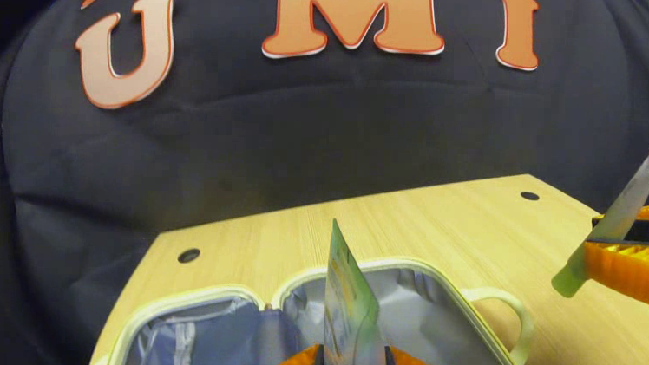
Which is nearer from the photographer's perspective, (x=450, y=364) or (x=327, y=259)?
(x=450, y=364)

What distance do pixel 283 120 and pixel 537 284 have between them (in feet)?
1.990

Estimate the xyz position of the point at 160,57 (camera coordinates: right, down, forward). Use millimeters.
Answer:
(-349, -319, 459)

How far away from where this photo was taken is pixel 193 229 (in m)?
0.684

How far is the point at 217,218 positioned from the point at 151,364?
0.471 meters

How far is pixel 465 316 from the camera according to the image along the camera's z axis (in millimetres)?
252

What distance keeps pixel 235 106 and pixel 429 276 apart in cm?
51.3

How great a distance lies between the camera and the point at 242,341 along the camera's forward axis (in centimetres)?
27.7

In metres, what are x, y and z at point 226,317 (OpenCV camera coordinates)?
(-0.142, 0.203, 0.324)

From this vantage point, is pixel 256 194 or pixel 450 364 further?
pixel 256 194

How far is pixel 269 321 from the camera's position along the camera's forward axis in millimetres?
280

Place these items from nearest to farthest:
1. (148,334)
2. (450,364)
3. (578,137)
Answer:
(450,364) < (148,334) < (578,137)

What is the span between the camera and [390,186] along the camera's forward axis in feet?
2.279

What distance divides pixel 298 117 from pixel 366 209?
29.3 centimetres

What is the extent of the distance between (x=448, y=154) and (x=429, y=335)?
52.1 cm

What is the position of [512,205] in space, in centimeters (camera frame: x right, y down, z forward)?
(47.3, 4.8, 58.7)

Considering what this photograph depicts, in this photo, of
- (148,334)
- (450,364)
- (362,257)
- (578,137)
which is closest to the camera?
(450,364)

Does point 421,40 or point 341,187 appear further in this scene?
point 341,187

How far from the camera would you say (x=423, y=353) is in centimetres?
25.3

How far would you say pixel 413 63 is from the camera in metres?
0.532

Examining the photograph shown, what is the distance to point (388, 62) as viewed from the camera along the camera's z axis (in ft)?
1.731

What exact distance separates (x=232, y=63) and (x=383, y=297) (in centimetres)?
55.7

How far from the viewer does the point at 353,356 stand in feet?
0.286
